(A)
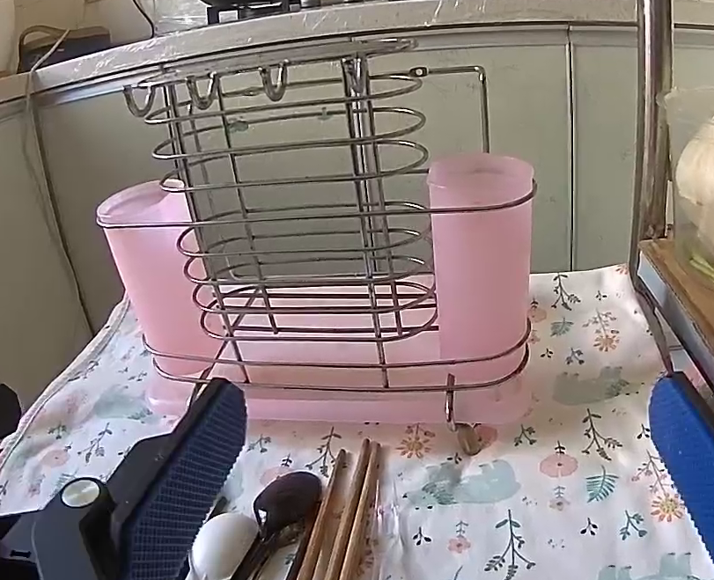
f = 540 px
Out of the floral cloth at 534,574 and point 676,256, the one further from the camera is point 676,256.
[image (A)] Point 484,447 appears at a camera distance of 0.329 meters.
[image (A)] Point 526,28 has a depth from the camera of 0.836 meters.
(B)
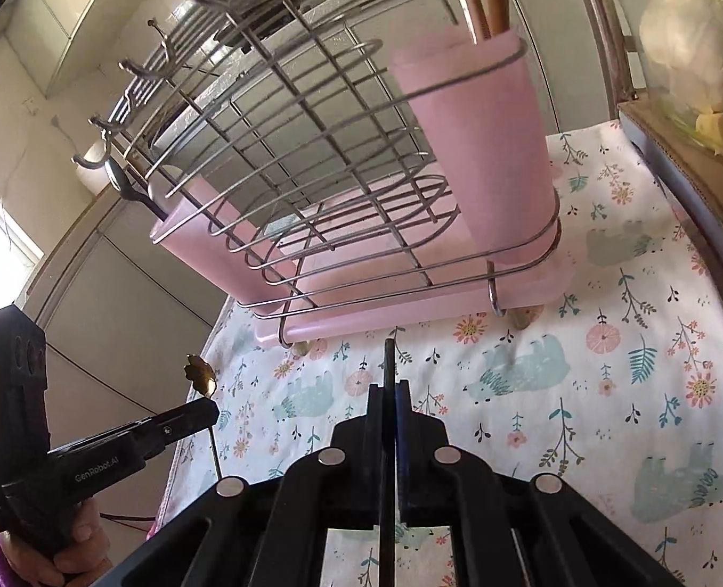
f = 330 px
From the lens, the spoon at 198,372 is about 0.188 meters away.
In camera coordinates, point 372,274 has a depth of 0.238 meters.
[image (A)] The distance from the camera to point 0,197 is 0.980 meters.
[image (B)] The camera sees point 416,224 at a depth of 0.242 meters.
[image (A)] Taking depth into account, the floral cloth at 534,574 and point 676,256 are 0.344 meters apart.
